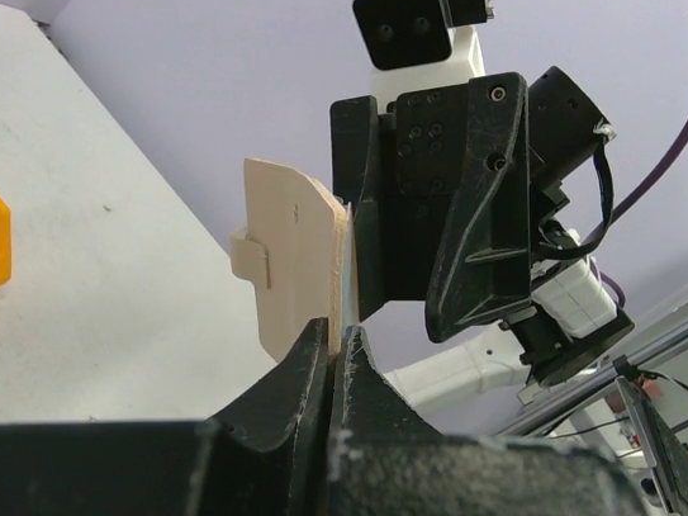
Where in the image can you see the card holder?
(290, 247)

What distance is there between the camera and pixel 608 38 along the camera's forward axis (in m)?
0.734

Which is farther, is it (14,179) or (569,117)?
(14,179)

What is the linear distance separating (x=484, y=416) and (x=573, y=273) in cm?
49.8

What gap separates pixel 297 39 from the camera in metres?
0.805

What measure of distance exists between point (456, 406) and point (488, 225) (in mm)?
722

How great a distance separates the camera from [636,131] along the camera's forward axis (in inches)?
29.62

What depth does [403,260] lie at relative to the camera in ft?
0.809

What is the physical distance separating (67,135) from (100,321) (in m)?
0.318

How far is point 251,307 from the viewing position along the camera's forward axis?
799 mm

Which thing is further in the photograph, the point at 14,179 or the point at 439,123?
the point at 14,179

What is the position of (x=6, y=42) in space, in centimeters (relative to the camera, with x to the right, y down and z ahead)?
(-48.2, -30.8, 72.6)

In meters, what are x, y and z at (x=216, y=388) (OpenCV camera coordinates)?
(-0.158, 0.161, 0.612)

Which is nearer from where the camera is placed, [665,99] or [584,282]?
[584,282]

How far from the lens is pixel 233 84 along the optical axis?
833mm

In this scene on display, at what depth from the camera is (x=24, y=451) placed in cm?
3.3

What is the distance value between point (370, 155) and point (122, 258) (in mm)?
496

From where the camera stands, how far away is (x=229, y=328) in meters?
0.716
